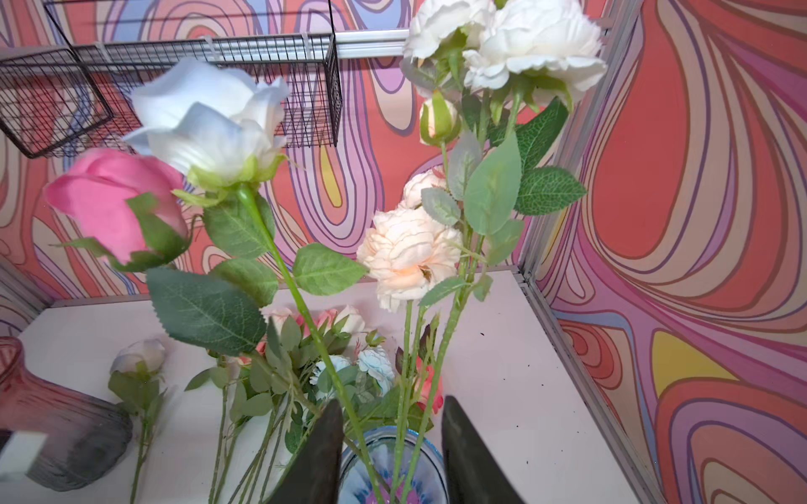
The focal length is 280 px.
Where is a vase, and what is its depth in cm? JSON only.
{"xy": [85, 426], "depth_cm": 38.6}
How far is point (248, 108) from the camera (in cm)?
12.8
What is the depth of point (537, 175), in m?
0.17
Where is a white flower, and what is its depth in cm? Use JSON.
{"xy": [407, 250], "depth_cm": 17.0}
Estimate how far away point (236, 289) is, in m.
0.16
